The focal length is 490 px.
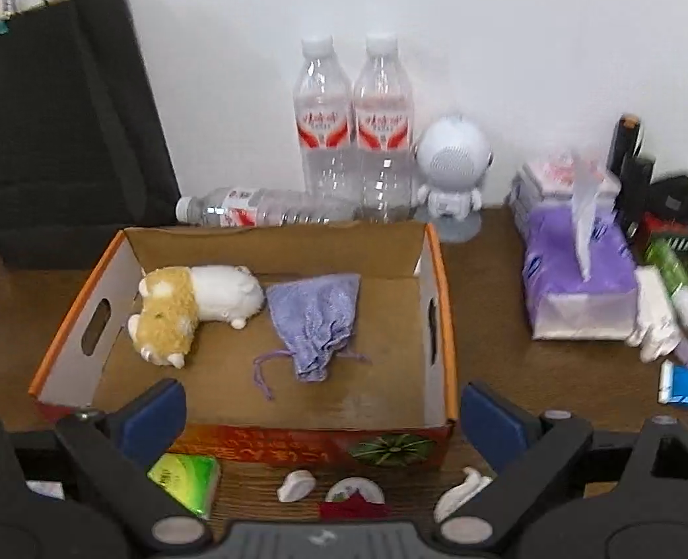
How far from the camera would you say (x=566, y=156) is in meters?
0.541

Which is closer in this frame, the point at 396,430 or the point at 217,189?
the point at 396,430

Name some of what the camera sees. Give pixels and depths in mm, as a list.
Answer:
- purple drawstring pouch (317,317): 417 mm
- green packet (185,478): 335 mm
- tan-and-white plush toy (185,300): 442 mm

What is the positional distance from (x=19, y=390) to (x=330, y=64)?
1.547 feet

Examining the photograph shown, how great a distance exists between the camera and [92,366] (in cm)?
42.0

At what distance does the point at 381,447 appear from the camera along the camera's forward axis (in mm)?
325

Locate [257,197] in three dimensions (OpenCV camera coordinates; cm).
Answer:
(-9.7, -9.2, 54.0)

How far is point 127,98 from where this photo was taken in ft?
1.578

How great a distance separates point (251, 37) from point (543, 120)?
34.9cm

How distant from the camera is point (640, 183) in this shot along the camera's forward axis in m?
0.478

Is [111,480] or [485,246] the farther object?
[485,246]

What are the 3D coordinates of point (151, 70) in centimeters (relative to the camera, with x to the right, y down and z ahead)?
(-22.7, -24.8, 51.5)

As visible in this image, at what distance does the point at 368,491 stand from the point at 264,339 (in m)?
0.185

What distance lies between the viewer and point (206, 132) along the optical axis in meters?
0.570

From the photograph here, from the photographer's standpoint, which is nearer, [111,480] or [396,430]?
[111,480]

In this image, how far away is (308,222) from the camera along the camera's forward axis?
48.1 centimetres

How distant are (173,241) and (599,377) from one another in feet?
1.466

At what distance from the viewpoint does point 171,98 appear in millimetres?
539
